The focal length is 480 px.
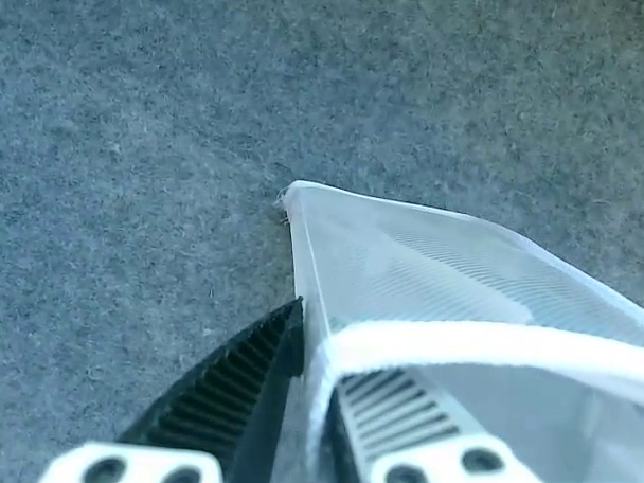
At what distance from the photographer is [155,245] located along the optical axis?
28.8cm

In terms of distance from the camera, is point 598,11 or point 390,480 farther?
point 598,11

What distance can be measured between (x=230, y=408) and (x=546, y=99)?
29.4 cm

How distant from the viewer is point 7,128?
0.284m

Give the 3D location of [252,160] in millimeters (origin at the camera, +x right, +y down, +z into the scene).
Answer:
(-43, -50, 293)

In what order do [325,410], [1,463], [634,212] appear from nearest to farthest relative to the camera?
[325,410] < [1,463] < [634,212]

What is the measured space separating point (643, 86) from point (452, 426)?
32.0 centimetres

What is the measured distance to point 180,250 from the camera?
0.289 metres

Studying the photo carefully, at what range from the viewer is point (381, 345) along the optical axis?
0.336 ft

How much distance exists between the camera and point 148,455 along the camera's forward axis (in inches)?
2.95

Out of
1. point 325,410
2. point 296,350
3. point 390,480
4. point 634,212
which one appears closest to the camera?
point 390,480

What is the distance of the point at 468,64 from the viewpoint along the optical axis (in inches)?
11.95

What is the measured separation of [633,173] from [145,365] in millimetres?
329

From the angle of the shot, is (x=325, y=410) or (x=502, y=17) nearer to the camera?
(x=325, y=410)

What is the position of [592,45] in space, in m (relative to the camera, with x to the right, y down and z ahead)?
(0.174, -0.126, 0.309)

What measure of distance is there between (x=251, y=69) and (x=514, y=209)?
18.5 cm

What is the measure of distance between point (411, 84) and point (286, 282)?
146 millimetres

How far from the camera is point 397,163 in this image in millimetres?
299

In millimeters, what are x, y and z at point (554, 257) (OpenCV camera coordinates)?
(145, 10, 301)

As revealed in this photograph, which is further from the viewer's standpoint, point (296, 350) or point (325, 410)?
point (296, 350)

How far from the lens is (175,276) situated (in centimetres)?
28.9

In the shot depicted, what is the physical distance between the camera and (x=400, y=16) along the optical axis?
30.1 cm

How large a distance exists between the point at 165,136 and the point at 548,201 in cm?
24.1
